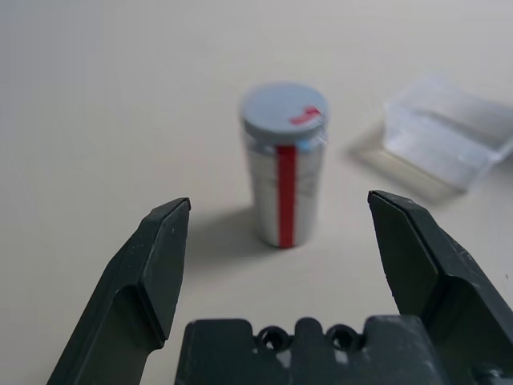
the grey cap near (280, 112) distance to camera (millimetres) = 165
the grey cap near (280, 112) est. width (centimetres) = 5
